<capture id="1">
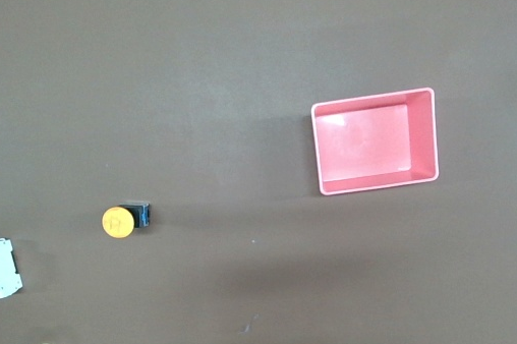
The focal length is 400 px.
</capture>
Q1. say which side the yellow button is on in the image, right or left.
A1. Left.

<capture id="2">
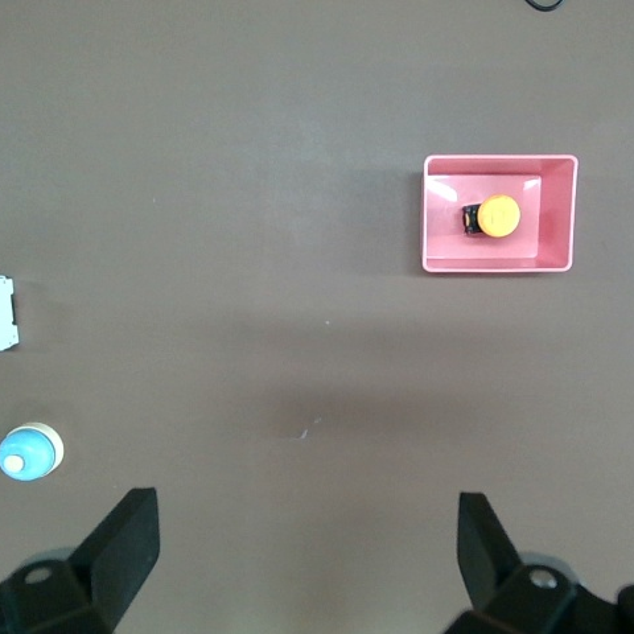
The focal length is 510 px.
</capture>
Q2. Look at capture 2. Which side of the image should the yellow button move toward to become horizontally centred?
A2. Left.

